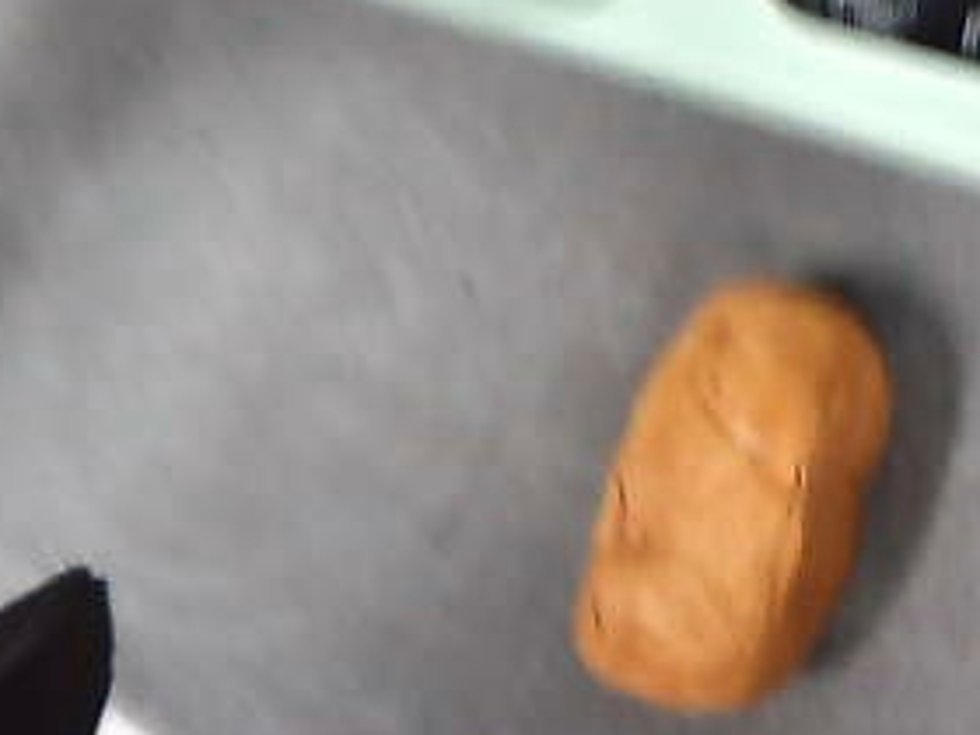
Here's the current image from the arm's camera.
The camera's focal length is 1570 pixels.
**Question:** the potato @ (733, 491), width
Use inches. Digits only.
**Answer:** 2.2

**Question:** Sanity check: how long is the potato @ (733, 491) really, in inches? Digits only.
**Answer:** 3.7

